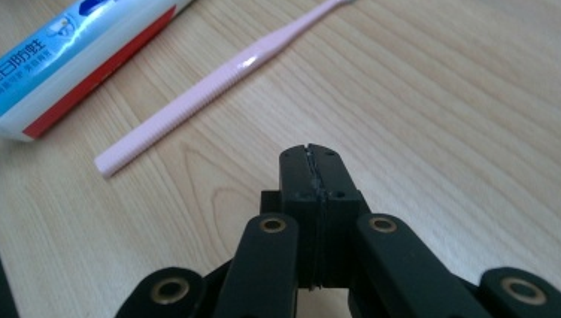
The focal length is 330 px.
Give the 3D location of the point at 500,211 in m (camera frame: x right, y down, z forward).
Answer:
(0.086, 0.020, 0.127)

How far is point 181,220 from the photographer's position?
14.7cm

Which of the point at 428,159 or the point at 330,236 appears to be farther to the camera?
the point at 428,159

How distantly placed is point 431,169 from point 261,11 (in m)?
0.131

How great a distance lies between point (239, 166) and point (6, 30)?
21.3 centimetres

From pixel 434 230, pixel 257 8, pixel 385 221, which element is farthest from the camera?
pixel 257 8

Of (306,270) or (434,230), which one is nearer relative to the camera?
(306,270)

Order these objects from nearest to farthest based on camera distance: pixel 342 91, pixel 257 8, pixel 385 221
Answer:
1. pixel 385 221
2. pixel 342 91
3. pixel 257 8

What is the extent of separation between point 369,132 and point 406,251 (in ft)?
0.306

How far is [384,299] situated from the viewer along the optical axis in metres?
0.057

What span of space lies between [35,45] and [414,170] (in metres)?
0.191

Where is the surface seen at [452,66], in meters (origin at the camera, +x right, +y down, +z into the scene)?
(0.083, -0.045, 0.156)

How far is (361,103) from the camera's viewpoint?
0.511 ft

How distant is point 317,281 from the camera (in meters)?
0.078

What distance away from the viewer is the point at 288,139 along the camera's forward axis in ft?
0.507

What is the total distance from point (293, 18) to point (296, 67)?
3.6cm

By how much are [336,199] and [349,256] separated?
1.4 centimetres

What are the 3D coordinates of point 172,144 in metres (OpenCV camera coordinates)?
(-0.055, -0.008, 0.164)

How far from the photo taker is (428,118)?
14.7 centimetres

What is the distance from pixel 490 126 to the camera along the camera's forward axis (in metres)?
0.141

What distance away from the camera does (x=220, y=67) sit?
16.9 centimetres

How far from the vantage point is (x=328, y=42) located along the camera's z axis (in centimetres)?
17.4

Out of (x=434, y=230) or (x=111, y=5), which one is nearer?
(x=434, y=230)
